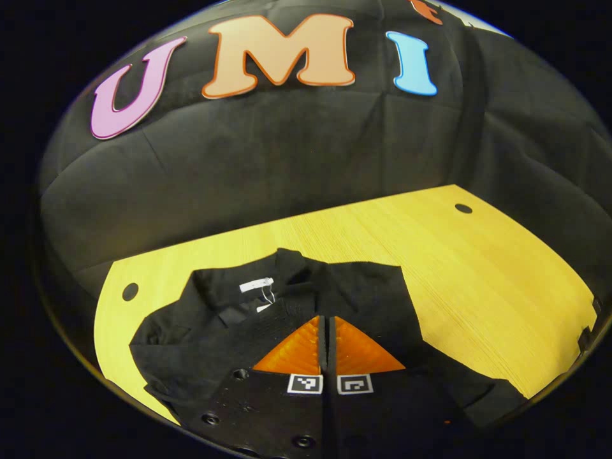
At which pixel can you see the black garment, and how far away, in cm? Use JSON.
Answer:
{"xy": [222, 319], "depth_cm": 23.4}

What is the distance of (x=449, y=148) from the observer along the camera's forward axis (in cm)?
43.2

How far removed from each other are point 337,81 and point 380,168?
0.974 ft

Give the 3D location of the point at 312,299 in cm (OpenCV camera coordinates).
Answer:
(0.6, 10.4, 25.2)

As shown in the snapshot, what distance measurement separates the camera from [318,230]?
0.415 meters

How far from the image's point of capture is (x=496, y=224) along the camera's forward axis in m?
0.358

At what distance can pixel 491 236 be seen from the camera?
323 millimetres

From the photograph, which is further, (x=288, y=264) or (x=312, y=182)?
(x=312, y=182)

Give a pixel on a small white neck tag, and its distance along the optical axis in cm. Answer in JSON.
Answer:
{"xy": [256, 285], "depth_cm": 28.1}

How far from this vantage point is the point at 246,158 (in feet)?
1.313

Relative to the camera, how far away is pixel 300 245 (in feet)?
1.245

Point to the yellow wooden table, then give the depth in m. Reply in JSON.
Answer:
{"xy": [484, 274], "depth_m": 0.243}

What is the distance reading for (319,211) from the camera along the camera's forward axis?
48.3 cm

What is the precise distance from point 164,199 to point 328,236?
1.277 feet

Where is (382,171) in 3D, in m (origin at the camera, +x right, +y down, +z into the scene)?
(0.214, -0.188, 0.523)

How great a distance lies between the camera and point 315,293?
0.261 m

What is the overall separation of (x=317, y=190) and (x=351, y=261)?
9.65 inches

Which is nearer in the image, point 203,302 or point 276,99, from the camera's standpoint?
point 203,302

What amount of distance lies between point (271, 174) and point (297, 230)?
6.12 inches

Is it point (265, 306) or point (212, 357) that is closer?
point (212, 357)
